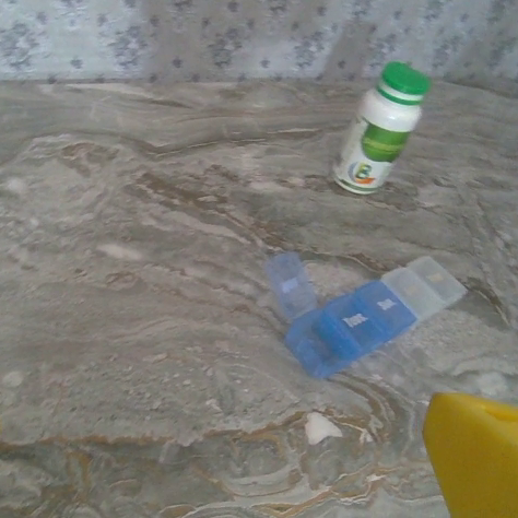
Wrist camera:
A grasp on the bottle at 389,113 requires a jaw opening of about 1.8 inches.
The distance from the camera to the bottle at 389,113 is 13.7 inches.
